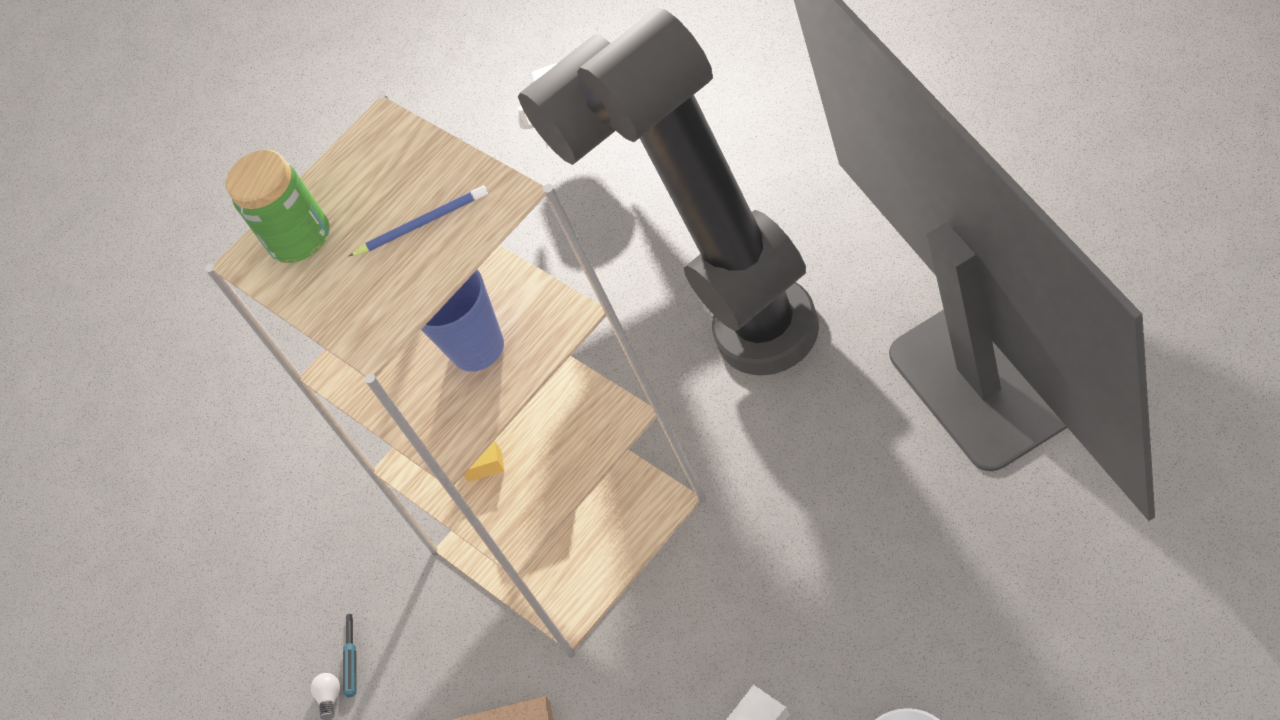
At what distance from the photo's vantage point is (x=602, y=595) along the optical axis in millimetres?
2059

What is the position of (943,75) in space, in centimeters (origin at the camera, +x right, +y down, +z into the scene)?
(40.2, -37.7, 235.3)

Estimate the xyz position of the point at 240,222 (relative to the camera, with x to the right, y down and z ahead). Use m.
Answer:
(-0.575, -0.198, 2.552)

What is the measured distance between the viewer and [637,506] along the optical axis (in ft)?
6.93

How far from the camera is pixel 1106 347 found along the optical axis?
5.342ft

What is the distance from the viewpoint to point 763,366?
2.15 m

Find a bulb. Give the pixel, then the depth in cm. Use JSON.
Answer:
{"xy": [325, 693], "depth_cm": 206.0}

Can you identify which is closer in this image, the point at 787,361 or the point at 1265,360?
the point at 1265,360

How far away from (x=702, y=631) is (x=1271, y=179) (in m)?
0.87

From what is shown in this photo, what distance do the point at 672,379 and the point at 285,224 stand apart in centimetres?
71.8

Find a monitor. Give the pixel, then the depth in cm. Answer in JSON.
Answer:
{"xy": [984, 273], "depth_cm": 186.0}

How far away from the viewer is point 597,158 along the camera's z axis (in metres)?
2.44

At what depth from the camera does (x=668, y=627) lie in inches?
79.53

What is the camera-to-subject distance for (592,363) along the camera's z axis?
7.382 ft

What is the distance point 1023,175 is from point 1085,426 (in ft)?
1.63

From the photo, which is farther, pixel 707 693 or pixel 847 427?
pixel 847 427

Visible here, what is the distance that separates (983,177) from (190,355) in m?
1.22

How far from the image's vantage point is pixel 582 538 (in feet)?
6.92

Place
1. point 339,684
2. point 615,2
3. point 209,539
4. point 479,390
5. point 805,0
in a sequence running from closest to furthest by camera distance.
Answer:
point 479,390, point 805,0, point 339,684, point 209,539, point 615,2
